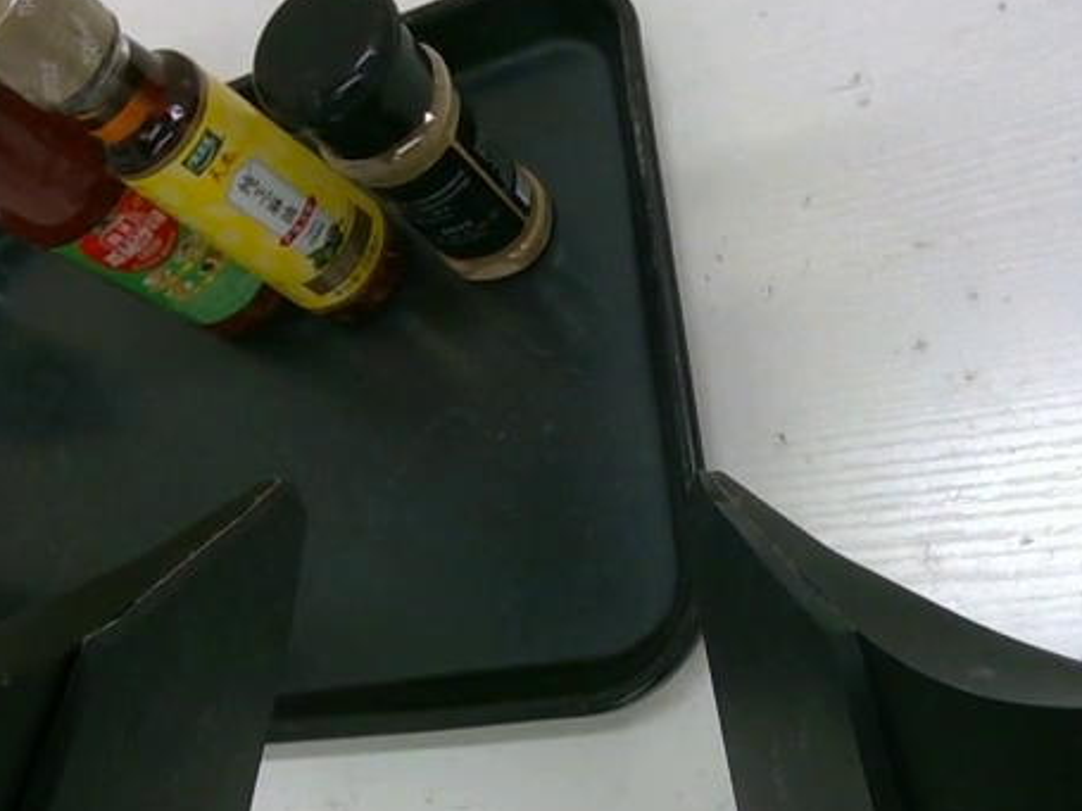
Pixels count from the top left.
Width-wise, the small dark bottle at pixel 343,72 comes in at 36mm.
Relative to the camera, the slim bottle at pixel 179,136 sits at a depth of 240mm.
